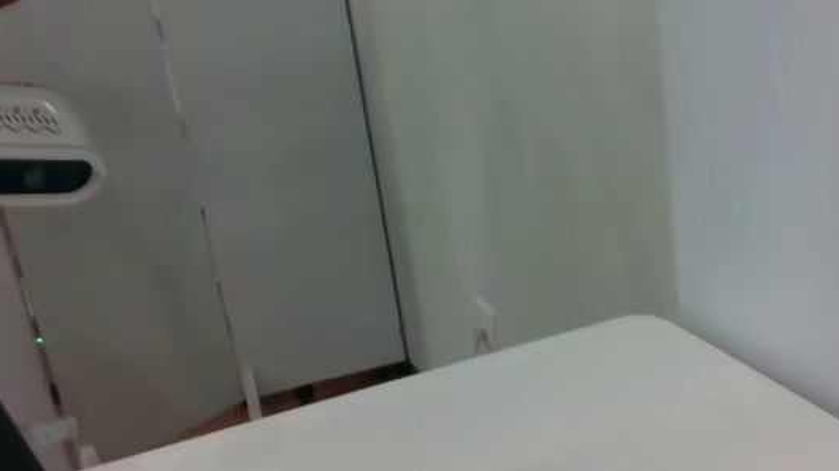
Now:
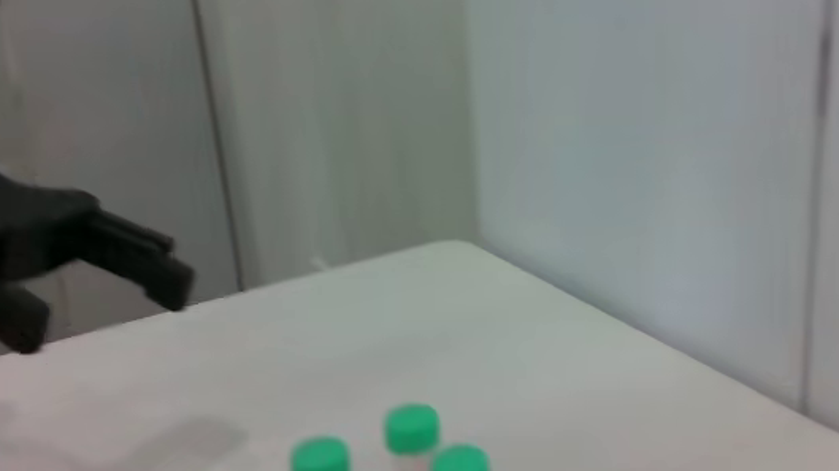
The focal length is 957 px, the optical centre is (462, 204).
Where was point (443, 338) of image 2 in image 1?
[646, 456]
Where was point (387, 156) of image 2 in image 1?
[556, 195]
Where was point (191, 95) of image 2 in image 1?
[349, 124]
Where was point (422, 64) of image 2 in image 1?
[597, 97]
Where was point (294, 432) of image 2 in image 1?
out of view
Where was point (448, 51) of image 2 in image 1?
[628, 83]
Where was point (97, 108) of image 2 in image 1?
[258, 139]
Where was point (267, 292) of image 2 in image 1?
[432, 378]
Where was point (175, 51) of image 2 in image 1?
[333, 79]
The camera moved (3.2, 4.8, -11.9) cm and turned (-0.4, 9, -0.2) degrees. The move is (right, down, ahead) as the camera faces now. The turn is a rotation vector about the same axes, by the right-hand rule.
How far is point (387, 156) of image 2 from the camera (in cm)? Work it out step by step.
In image 1: (556, 195)
Lens distortion: small
Corrected for the turn = (556, 195) rotated by (0.4, -9, 0.2) degrees = (405, 188)
Shift in y = 188 - 156 = 32 px
Pixels from centre = 188 - 204 = -16 px
Depth = (focal length · move down - pixels from centre · move ahead) / shift = (957 · 4.8 - (-16) · (-11.9)) / 32 = (4593.6 - 190.4) / 32 = 4403.2 / 32 = 137.6 cm
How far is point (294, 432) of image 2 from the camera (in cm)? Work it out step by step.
In image 1: out of view, so can't triangulate
Depth ≈ 60.4 cm
